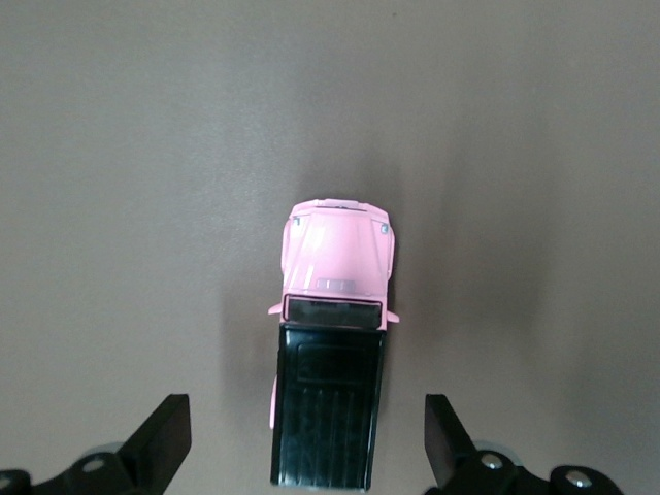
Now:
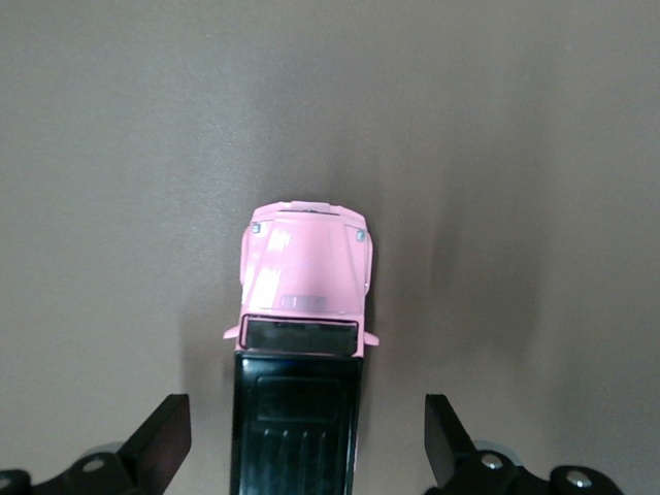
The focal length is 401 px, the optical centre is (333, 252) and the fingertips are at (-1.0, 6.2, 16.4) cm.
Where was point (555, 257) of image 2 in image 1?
[559, 250]
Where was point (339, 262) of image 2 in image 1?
[366, 251]
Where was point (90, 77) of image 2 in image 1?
[154, 92]
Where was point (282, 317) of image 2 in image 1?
[317, 296]
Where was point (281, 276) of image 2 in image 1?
[316, 263]
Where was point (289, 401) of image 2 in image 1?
[323, 366]
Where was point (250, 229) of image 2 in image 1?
[290, 222]
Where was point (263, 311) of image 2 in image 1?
[301, 292]
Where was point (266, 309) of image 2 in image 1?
[304, 290]
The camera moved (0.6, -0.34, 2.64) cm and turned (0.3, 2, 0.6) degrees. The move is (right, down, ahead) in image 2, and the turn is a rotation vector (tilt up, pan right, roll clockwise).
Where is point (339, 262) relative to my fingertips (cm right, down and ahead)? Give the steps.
Match in image 1: (366, 251)
Lens distortion: small
Without the rotation = (366, 251) rotated by (-0.3, -2, -0.6) degrees = (352, 253)
Shift in x = 352 - 339 = 13 px
Pixels from centre = 352 - 333 = 19 px
Depth = (focal length · move right - pixels from centre · move ahead) / shift = (401 · 0.6 - 19 · 2.64) / 13 = (240.6 - 50.16) / 13 = 190.44 / 13 = 14.6 cm
Right of the camera = (x - centre x) · depth / focal length = (339 - 333) · 14.6 / 401 = 0.2 cm
Down from the camera = (y - centre y) · depth / focal length = (262 - 252) · 14.6 / 401 = 0.4 cm
From the fingertips = (right, down, depth) - fingertips = (0.2, 0.4, 14.6) - (-1.0, 6.2, 16.4) = (1.2, -5.8, -1.8) cm
Between the fingers? no
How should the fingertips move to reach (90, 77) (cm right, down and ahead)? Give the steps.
Match in image 1: (154, 92)
Lens distortion: small
Without the rotation = (154, 92) rotated by (-0.3, -2, -0.6) degrees = (136, 94)
Shift in x = 136 - 90 = 46 px
Pixels from centre = 136 - 333 = -197 px
Depth = (focal length · move right - pixels from centre · move ahead) / shift = (401 · 0.6 - (-197) · 2.64) / 46 = (240.6 - (-520.08)) / 46 = 760.68 / 46 = 16.5 cm
Right of the camera = (x - centre x) · depth / focal length = (90 - 333) · 16.5 / 401 = -10.0 cm
Down from the camera = (y - centre y) · depth / focal length = (77 - 252) · 16.5 / 401 = -7.2 cm
From the fingertips = (right, down, depth) - fingertips = (-10.0, -7.2, 16.5) - (-1.0, 6.2, 16.4) = (-9.0, -13.4, 0.1) cm
Between the fingers? no
